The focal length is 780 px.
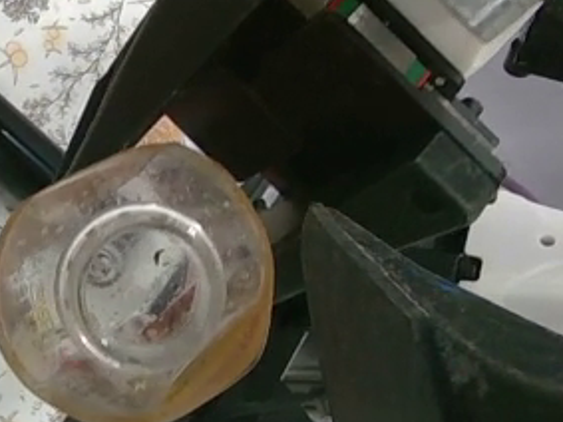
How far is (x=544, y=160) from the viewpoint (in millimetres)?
748

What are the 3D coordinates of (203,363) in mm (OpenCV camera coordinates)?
(-16, 30, 160)

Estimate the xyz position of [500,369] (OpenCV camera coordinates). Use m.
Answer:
(0.020, 0.015, 0.080)

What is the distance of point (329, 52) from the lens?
195 millimetres

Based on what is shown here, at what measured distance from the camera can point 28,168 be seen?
37.6cm

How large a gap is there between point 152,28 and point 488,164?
89mm

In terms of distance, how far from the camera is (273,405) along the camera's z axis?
0.511 meters

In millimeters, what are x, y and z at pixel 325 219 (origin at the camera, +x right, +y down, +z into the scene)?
(7, 1, 141)

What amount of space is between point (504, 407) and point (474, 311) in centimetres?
3.0

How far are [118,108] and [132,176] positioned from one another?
0.052 m

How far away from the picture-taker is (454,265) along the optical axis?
1.344 ft

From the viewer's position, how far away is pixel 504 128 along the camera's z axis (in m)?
0.741

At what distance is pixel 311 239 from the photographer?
0.486 ft

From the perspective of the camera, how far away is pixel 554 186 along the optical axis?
2.507ft

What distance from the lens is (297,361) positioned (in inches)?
21.07
